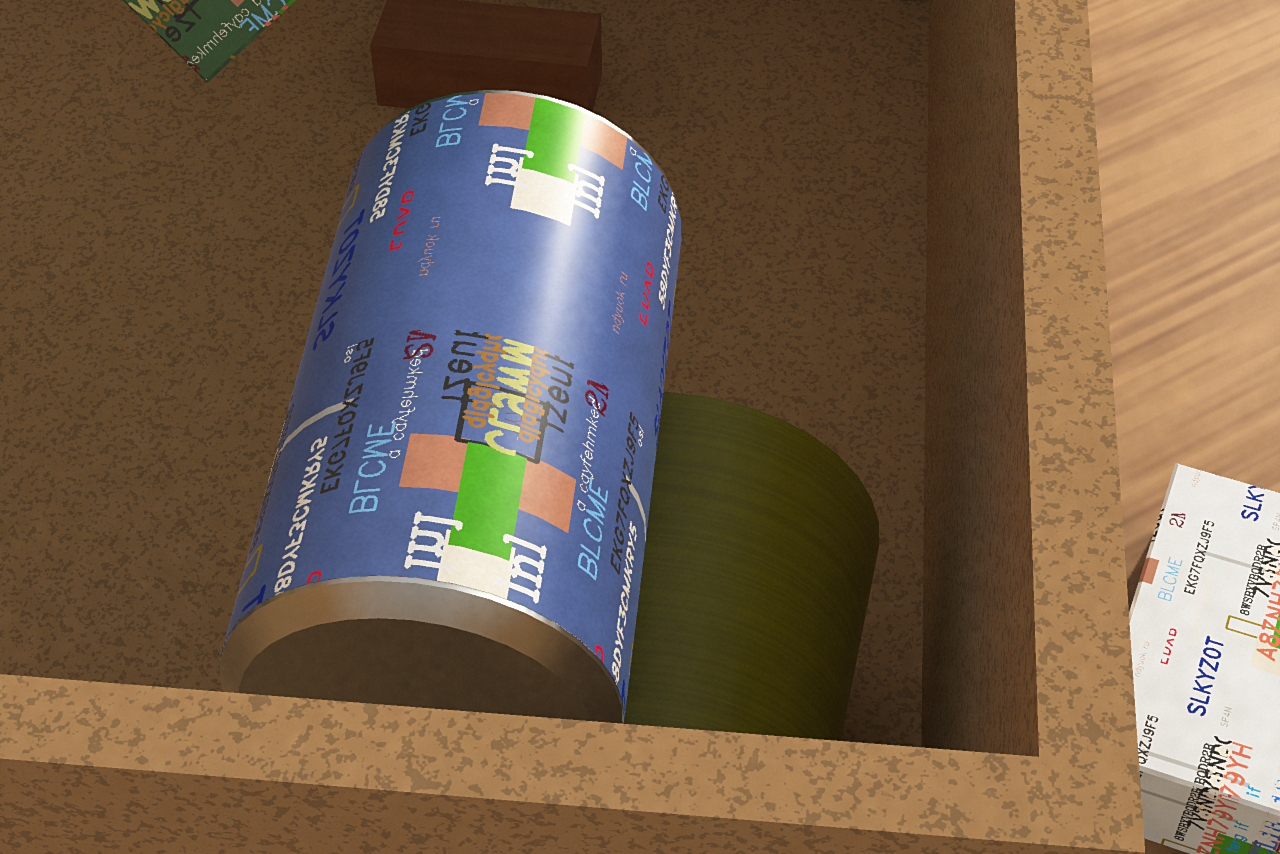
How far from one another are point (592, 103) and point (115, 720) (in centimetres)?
36.1

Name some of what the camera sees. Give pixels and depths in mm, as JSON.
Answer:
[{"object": "can", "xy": [471, 423], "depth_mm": 340}]

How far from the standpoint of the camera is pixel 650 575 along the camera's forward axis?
1.307ft

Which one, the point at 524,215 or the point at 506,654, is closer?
the point at 506,654

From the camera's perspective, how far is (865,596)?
1.430ft

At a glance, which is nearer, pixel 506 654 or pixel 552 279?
pixel 506 654

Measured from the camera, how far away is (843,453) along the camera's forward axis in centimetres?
52.8

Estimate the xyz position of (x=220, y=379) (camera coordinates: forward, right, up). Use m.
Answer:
(0.545, -0.108, 0.012)

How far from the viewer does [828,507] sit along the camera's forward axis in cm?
42.3

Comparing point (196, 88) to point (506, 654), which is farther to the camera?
point (196, 88)

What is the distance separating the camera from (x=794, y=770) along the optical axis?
0.274m

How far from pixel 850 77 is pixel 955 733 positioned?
279mm

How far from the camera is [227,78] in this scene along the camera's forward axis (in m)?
0.623

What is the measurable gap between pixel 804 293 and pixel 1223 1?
0.612 ft

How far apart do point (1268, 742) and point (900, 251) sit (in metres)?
0.183

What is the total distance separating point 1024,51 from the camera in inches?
14.53

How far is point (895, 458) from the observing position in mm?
526

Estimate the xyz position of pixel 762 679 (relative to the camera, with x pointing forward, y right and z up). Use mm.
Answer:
(394, 23, -47)
